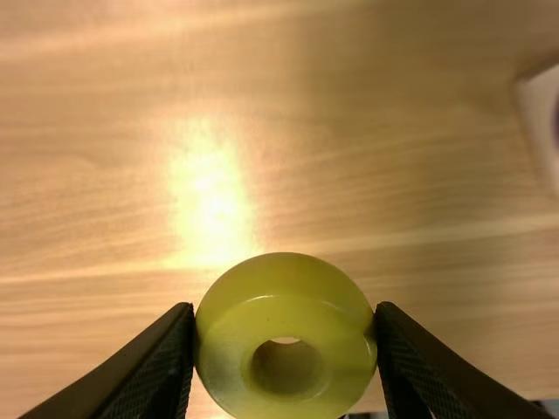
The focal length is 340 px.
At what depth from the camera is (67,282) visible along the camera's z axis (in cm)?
27.8

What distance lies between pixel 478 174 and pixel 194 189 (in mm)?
205

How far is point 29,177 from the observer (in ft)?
0.81

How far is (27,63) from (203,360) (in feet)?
0.79

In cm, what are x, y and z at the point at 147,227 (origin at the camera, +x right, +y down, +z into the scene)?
(-10.3, 1.5, 26.0)

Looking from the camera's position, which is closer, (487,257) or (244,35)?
(244,35)

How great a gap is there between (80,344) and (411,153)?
0.32 meters

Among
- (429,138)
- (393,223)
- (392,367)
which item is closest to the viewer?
(392,367)

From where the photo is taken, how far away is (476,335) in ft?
0.96

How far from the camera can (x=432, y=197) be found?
250 millimetres

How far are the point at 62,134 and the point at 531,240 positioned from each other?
35.4cm

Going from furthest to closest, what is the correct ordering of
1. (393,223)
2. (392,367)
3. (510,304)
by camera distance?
(510,304) → (393,223) → (392,367)

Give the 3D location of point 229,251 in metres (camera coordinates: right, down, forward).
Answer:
(-0.041, 0.034, 0.266)

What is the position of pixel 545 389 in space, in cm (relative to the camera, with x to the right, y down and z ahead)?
(24.2, 16.7, 31.2)

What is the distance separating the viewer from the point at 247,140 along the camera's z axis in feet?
0.77

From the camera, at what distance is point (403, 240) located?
0.26 metres

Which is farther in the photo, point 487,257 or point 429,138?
point 487,257

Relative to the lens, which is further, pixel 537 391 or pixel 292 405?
pixel 537 391

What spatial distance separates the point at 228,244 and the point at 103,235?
0.318 feet

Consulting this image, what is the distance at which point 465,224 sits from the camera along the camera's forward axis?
0.26m

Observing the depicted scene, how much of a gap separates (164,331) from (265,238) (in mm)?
192

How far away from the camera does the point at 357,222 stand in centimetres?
25.7

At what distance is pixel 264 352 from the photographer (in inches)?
3.70
